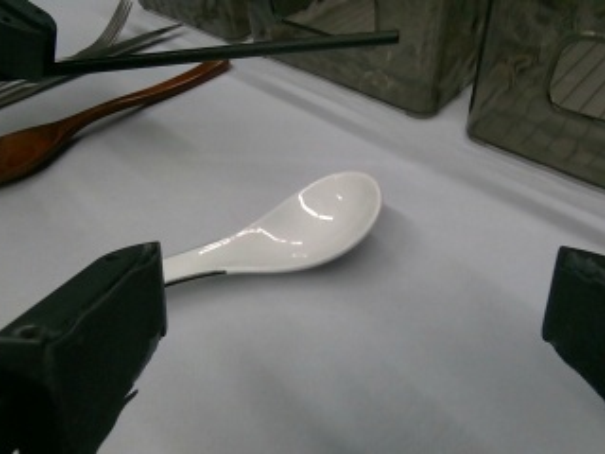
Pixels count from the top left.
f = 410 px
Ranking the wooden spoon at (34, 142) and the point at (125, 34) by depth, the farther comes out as the point at (125, 34).
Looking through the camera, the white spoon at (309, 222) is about 7 inches away.
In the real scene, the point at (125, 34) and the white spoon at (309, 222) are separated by 12 inches, point to point.
